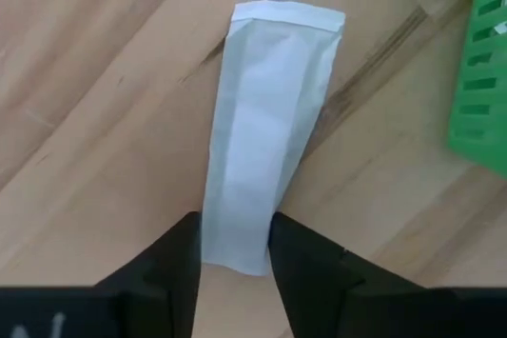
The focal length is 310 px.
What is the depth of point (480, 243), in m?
0.112
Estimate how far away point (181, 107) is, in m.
0.101
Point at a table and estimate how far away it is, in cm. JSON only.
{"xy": [45, 124], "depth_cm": 10.1}
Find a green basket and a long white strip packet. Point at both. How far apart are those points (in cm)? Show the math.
Green basket: at (482, 95), depth ≈ 8.6 cm
Long white strip packet: at (268, 133), depth ≈ 10.0 cm
Gap in the image plane ≈ 5.8 cm
Depth gap = 10.0 - 8.6 = 1.4 cm
Total distance = √(gap in the image plane² + depth gap²) = √(5.8² + 1.4²) = 6.0 cm
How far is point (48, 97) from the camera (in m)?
0.099
